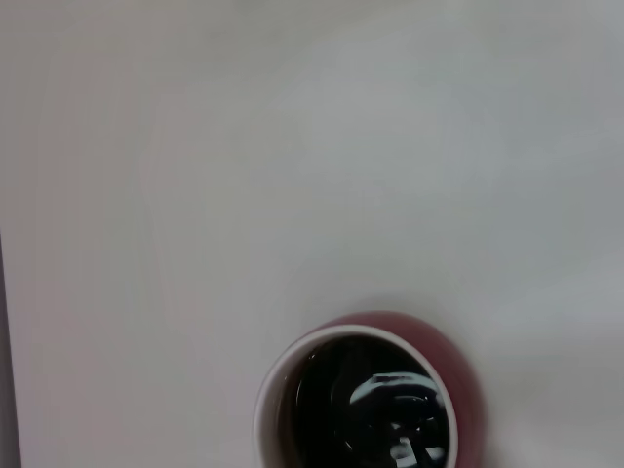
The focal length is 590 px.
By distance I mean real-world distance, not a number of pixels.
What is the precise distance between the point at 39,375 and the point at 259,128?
0.205m

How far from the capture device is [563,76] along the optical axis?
0.953 feet

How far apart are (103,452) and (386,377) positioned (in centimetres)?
17.7

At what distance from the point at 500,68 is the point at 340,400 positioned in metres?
0.184

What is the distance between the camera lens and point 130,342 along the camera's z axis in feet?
1.157

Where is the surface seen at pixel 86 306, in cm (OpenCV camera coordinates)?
(-13.4, 4.3, 36.7)

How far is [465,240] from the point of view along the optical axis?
11.61 inches

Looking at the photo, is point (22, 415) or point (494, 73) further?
point (22, 415)

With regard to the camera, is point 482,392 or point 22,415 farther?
point 22,415

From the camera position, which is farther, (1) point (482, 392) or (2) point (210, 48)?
(2) point (210, 48)

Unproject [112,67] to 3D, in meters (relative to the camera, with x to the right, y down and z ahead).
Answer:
(-0.125, -0.109, 0.387)

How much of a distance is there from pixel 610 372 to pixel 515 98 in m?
0.136

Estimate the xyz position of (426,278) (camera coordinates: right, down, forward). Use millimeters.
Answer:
(61, 21, 299)

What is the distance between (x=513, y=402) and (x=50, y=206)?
0.300 meters

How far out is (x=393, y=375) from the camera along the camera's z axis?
28.6cm

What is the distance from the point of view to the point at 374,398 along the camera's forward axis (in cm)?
28.8

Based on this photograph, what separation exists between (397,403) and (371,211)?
0.098 meters

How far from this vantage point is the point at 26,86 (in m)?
0.410

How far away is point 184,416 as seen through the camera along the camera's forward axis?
1.095 feet

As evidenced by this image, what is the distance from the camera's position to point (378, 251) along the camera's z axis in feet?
1.016

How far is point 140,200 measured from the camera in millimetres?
365
